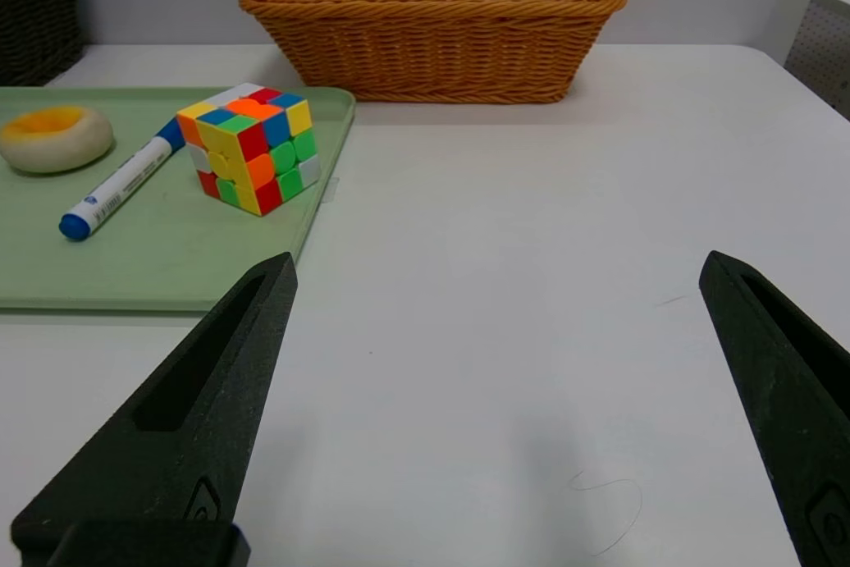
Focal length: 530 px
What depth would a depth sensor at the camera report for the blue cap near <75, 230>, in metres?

0.301

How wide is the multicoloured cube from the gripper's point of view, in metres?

0.075

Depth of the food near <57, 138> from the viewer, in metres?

0.353

